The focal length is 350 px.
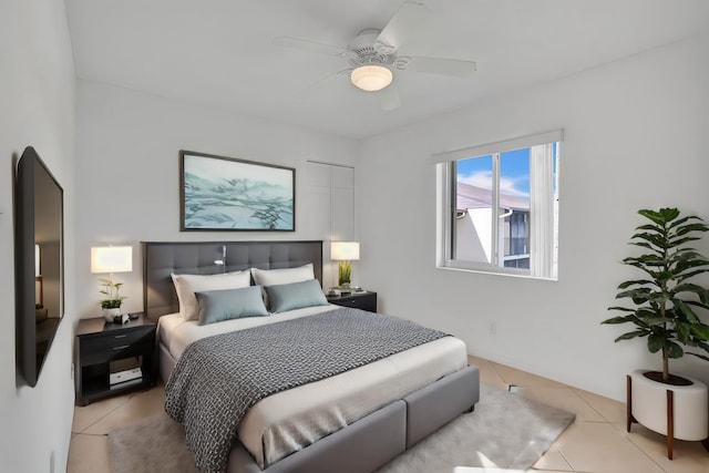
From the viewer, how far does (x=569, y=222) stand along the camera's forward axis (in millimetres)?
3082

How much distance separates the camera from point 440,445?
7.35ft

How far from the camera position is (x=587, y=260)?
2.98 meters

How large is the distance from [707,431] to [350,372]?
2.25 m

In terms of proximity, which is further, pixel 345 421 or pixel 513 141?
pixel 513 141

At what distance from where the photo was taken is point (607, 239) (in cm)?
286

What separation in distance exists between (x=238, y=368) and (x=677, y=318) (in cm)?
273

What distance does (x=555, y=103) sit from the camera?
10.3 feet

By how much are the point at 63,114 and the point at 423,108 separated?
308cm

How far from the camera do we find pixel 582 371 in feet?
9.90

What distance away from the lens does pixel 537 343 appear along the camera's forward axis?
331 centimetres

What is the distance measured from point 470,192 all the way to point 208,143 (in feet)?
9.62

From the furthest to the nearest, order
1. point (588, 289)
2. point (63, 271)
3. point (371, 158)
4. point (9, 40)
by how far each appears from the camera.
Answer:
point (371, 158), point (588, 289), point (63, 271), point (9, 40)

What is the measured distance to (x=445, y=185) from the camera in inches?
166

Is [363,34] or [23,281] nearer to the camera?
[23,281]

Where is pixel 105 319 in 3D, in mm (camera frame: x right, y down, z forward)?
(-2142, 716, 3041)

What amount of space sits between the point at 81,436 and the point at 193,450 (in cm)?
99

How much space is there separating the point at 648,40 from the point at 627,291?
1784 millimetres

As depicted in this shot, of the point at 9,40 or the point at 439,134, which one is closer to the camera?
the point at 9,40

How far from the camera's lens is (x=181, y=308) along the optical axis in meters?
3.22

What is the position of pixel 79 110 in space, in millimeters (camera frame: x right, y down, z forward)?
(-2371, -1088, 3041)

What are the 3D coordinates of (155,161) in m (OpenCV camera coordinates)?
(-1.93, -0.73, 3.43)

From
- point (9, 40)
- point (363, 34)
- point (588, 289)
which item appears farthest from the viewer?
point (588, 289)
